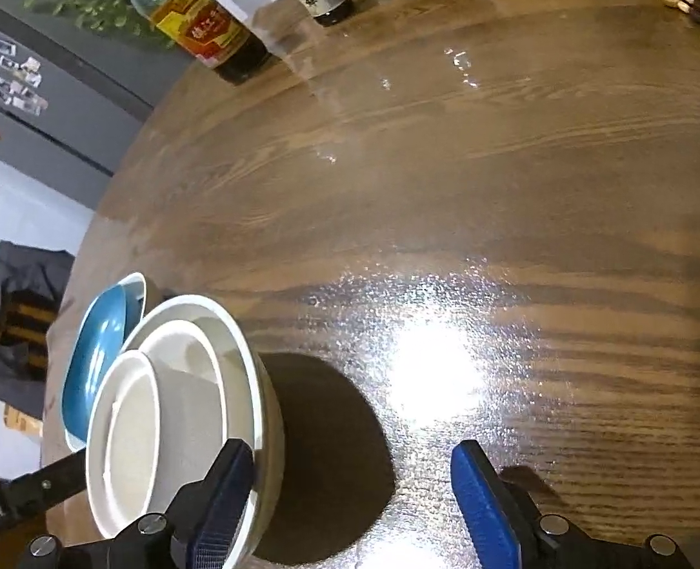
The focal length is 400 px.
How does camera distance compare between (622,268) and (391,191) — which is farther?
(391,191)

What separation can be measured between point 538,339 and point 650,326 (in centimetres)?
4.6

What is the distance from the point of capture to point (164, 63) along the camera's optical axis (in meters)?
1.157

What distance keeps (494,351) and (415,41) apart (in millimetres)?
245

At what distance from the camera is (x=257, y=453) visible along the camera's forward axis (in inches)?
4.69

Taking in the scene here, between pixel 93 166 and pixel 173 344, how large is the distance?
1598 mm

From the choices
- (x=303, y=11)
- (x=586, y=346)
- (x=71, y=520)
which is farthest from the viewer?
(x=303, y=11)

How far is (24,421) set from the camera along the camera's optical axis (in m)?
1.201

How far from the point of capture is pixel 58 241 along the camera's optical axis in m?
1.577

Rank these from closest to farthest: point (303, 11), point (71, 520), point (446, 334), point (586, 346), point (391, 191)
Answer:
1. point (586, 346)
2. point (446, 334)
3. point (391, 191)
4. point (71, 520)
5. point (303, 11)

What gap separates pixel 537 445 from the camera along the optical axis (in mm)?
122

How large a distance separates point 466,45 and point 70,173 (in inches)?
68.89

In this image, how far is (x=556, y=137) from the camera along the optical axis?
168 millimetres

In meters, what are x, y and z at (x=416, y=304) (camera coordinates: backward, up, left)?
(-0.173, -0.009, -0.029)

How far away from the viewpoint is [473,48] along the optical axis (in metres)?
0.227

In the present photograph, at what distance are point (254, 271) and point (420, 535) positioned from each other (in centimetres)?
17.8

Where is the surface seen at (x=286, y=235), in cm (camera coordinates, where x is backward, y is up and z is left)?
(-24.1, 3.0, 3.9)

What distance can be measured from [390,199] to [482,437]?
12.8 cm

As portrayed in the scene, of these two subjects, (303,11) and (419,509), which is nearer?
(419,509)

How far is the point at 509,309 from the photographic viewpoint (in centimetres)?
15.0

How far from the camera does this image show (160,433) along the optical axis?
0.117 m

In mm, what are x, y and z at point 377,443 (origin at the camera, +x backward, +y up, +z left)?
(-155, -66, -12)

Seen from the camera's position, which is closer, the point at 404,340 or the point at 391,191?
the point at 404,340
